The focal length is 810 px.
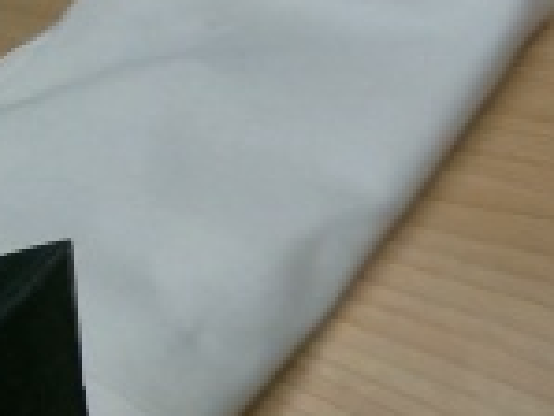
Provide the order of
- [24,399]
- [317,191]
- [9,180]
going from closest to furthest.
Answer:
[24,399] < [317,191] < [9,180]

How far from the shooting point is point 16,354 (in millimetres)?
83

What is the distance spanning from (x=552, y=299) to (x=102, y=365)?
0.317ft

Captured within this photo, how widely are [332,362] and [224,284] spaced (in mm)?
29

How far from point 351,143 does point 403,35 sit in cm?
4.7

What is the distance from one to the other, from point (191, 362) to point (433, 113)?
0.305 feet

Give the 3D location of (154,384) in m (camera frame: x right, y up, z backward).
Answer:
(-0.025, -0.036, -0.164)

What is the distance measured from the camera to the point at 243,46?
24.3 centimetres

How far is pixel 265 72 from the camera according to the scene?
0.230 m

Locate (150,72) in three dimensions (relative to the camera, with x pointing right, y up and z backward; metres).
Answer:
(-0.036, 0.039, -0.234)

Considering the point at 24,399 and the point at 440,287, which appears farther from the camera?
the point at 440,287

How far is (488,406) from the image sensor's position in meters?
0.157

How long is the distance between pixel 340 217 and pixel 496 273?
0.038 meters

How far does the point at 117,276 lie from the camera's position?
0.184 m

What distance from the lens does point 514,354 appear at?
0.164 metres

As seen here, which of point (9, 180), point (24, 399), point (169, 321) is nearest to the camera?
point (24, 399)

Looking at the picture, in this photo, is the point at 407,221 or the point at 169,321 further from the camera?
the point at 407,221

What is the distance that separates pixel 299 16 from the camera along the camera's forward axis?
253 mm

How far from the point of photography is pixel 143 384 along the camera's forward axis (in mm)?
164

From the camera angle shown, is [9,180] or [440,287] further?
[9,180]

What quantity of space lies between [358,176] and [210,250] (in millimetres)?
42

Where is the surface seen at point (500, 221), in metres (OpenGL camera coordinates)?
(0.054, -0.003, -0.194)

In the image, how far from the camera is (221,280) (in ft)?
0.586
